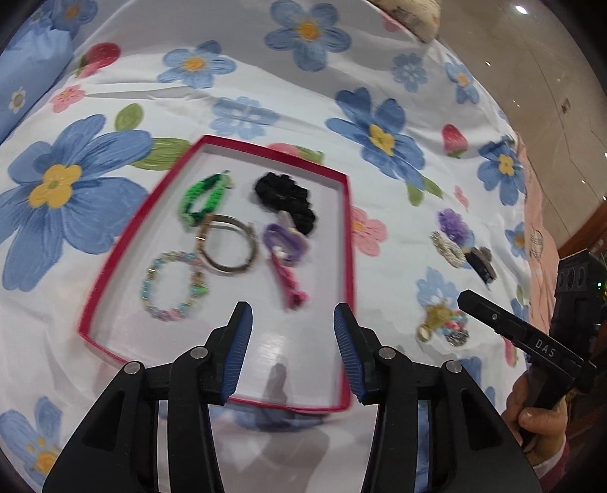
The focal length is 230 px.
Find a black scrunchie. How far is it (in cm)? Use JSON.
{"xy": [277, 192], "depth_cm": 26.5}
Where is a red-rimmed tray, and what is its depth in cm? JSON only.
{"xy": [291, 368], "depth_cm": 17.5}
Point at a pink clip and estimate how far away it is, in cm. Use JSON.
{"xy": [294, 297], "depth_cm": 20.0}
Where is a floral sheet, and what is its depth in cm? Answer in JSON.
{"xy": [336, 88], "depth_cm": 41.0}
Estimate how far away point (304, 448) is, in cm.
12.4
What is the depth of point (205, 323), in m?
0.18
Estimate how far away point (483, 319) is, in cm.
13.6
